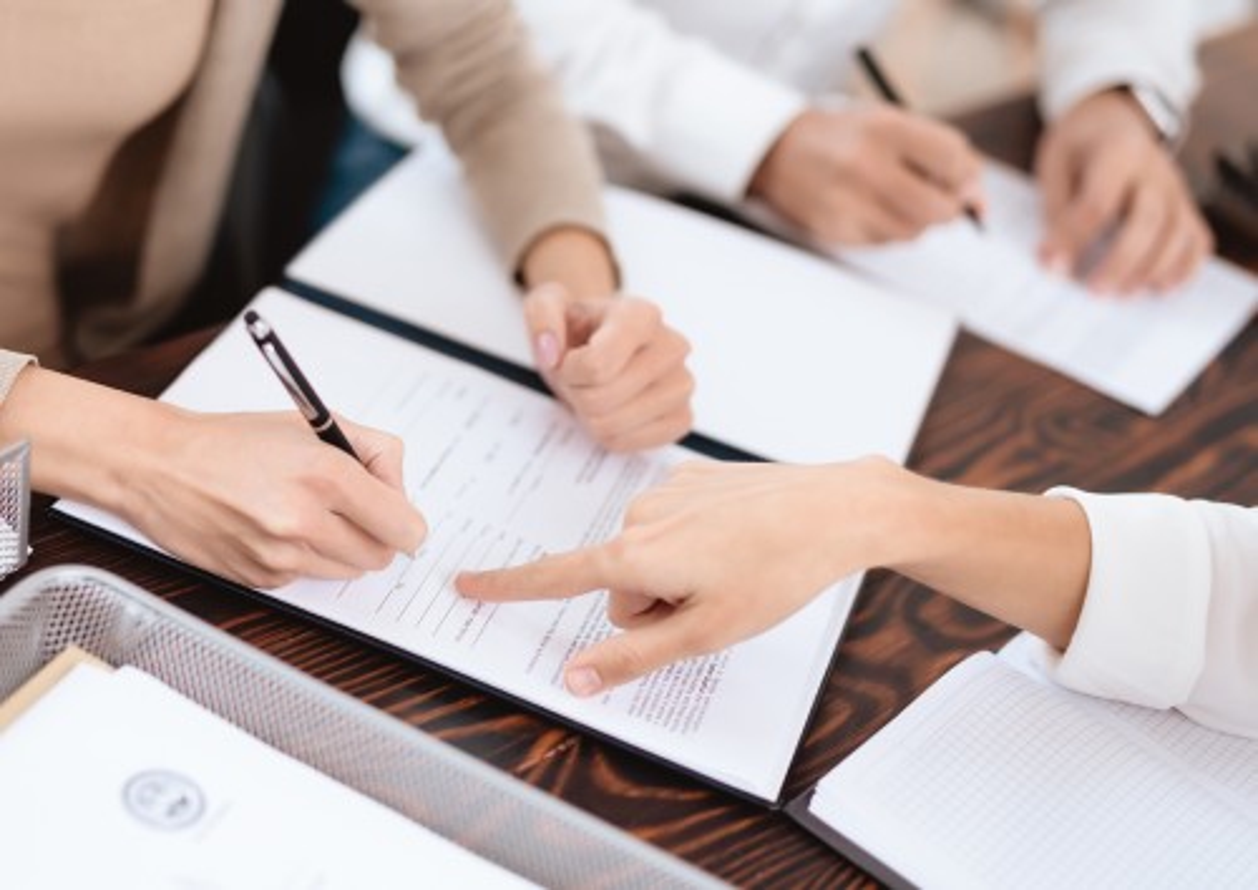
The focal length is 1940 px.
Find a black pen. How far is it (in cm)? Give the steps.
Pixel: (899, 104)
Opposite edges: (859, 49), (982, 230)
Span in the image = √((982 − 859)² + (230 − 49)²) = 219 px
Physical span ≈ 12.6 cm
Distance = focal length × physical span ÷ span in the image = 1940 × 12.6 ÷ 219 = 111.6 cm
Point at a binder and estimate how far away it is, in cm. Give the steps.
Pixel: (552, 702)
Opposite edges: (205, 355), (793, 747)
Span in the image = √((793 − 205)² + (747 − 355)²) = 707 px
Physical span ≈ 26.8 cm
Distance = focal length × physical span ÷ span in the image = 1940 × 26.8 ÷ 707 = 73.5 cm
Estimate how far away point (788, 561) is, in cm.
72.8
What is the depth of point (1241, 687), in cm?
75.7
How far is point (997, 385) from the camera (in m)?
0.941
